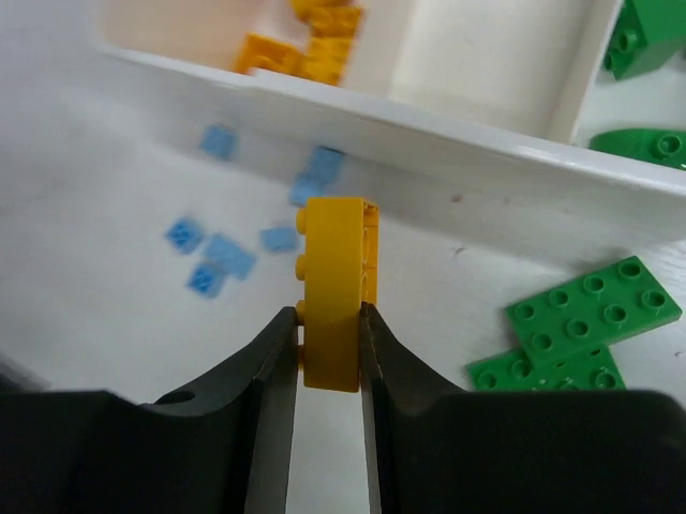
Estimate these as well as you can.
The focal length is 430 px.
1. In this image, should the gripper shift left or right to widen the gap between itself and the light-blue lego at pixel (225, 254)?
right
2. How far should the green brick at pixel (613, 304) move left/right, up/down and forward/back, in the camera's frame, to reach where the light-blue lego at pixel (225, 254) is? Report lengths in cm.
18.4 left, 2.3 up and 6.5 forward
